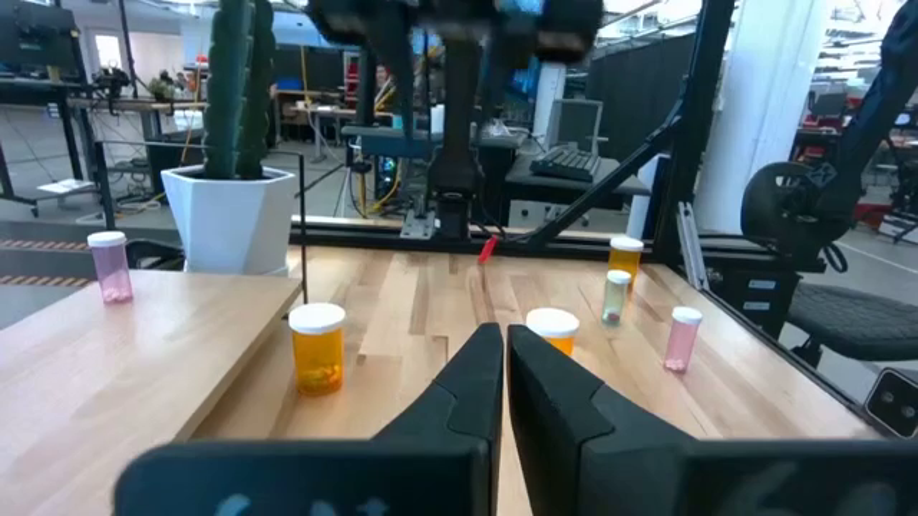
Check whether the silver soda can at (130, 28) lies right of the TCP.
Not in this picture.

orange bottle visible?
Yes.

